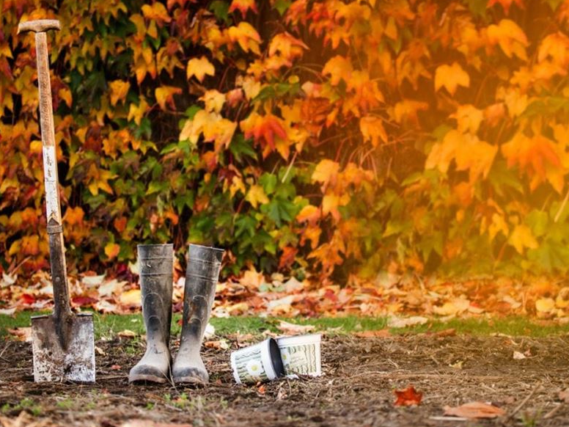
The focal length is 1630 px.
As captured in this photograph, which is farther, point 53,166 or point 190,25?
point 190,25

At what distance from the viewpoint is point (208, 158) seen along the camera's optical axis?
9.80 meters

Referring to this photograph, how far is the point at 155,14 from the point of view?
981 cm

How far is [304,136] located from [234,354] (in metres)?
4.30

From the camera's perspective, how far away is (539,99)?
8.31 metres

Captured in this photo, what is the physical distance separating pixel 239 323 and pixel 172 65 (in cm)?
266

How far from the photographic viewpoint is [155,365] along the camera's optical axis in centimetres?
532

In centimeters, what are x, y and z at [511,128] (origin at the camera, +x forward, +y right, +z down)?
(868, 121, -45)

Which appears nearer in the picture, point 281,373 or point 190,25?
point 281,373

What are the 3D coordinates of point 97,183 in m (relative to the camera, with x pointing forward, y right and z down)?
(10.19, -1.17, -0.19)

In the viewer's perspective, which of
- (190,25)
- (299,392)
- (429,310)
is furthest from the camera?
(190,25)

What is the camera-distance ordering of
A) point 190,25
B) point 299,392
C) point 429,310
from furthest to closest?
point 190,25
point 429,310
point 299,392

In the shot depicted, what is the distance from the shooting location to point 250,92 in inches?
375

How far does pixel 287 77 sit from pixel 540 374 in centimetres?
464

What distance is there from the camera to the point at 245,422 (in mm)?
4060

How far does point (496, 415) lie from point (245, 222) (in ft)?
18.7

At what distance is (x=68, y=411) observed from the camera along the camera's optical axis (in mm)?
4164

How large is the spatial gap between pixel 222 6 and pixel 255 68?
0.49m

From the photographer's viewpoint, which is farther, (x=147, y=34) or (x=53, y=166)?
(x=147, y=34)

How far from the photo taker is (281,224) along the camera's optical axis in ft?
31.7

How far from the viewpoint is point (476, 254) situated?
924cm

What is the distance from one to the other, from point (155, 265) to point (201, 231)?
4.36 m

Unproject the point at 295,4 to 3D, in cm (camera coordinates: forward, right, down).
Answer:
(923, 6, -118)
